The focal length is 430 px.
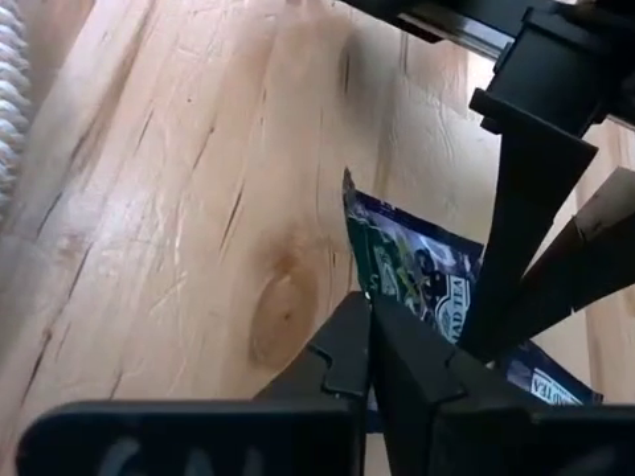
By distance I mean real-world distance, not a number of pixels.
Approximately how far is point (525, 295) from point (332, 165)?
0.218 feet

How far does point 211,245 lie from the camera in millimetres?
103

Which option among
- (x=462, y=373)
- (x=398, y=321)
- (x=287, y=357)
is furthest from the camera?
(x=287, y=357)

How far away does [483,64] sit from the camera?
19.4 cm

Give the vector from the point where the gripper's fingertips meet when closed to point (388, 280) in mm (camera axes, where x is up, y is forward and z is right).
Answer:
(7, 18, 6)

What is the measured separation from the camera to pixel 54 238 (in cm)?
8.6

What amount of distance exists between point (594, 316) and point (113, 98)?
21.4 cm

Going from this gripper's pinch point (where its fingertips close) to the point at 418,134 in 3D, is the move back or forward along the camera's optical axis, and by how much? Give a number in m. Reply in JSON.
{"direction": "forward", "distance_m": 0.046}

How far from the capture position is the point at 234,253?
4.16 inches

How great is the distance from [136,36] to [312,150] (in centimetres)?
5.3

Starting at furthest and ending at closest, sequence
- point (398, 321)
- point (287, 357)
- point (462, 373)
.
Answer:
point (287, 357) > point (398, 321) > point (462, 373)

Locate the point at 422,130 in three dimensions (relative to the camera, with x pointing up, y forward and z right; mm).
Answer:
(40, 156, 39)

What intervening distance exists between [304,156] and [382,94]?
0.045 m

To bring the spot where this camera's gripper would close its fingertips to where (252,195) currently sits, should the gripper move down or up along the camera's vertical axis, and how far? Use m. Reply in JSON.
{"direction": "up", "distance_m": 0.031}

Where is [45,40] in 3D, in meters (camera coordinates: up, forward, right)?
(0.042, 0.094, -0.058)

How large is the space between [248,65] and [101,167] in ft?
0.167

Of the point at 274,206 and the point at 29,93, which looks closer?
the point at 29,93

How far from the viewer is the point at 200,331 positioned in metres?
0.097

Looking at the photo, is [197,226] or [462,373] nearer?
[462,373]

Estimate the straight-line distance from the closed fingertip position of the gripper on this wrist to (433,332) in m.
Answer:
0.029

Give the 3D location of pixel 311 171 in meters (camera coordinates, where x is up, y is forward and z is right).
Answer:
(0.019, 0.124, -0.002)

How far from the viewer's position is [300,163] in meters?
0.123

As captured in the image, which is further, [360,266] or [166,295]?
[360,266]

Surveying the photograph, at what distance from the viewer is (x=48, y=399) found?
7.9cm

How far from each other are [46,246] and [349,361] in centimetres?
6.3

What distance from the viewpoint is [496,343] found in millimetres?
121

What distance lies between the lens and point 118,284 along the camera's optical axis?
9.0 centimetres
